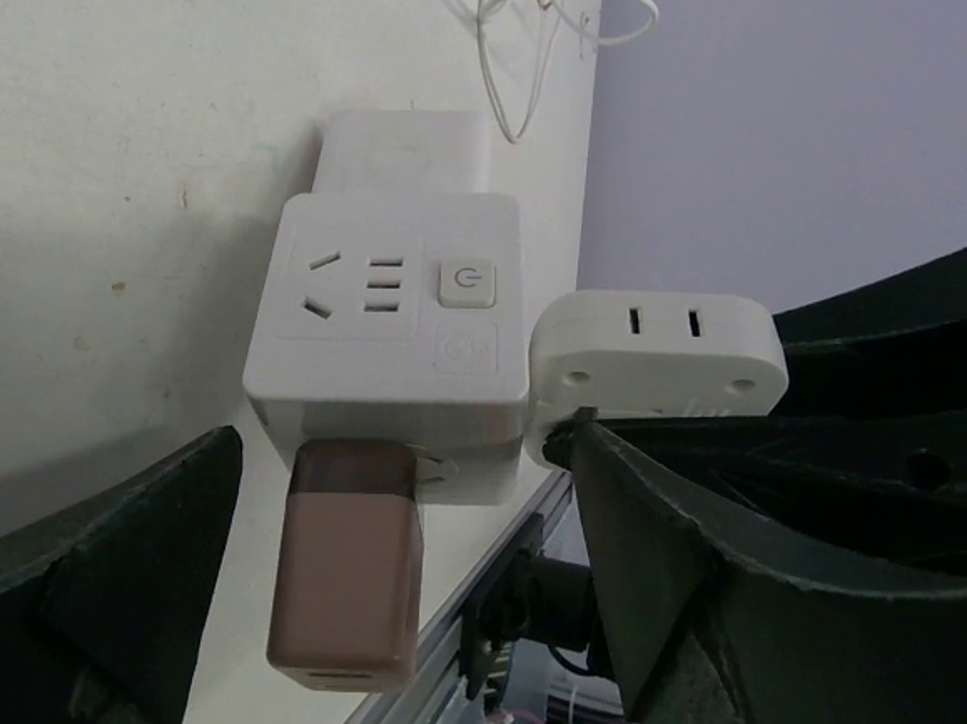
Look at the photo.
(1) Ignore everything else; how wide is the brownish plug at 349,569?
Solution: 2.7 cm.
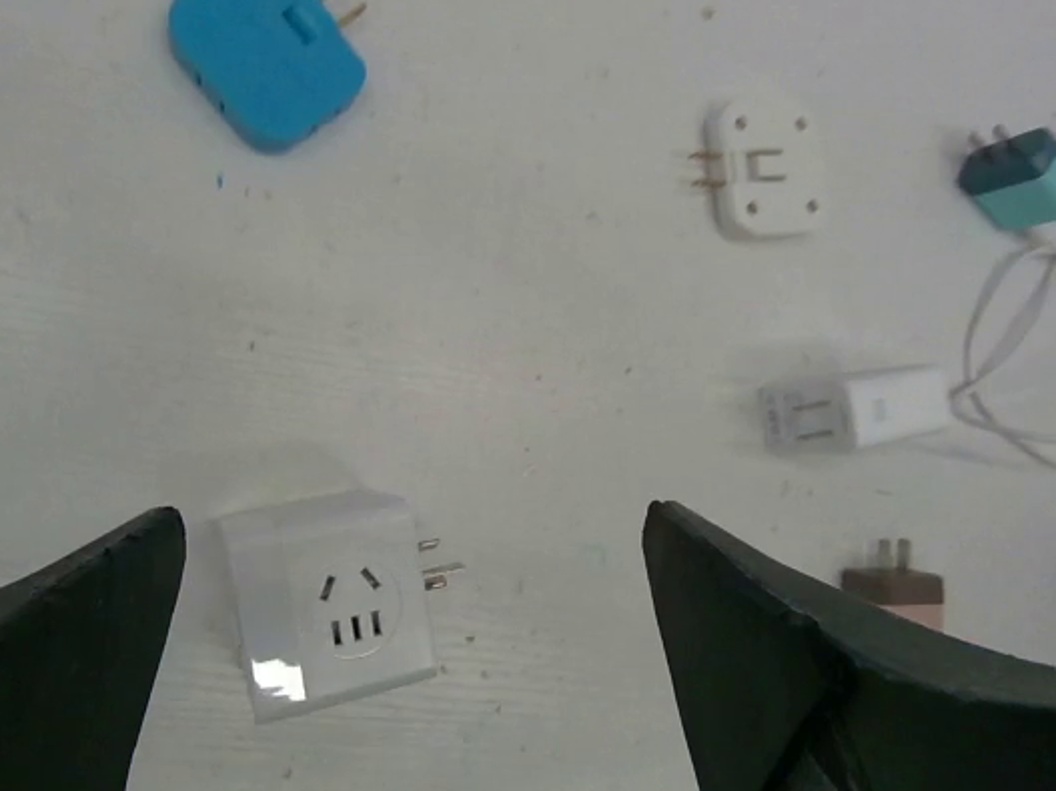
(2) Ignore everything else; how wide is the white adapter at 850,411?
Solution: 3.2 cm.
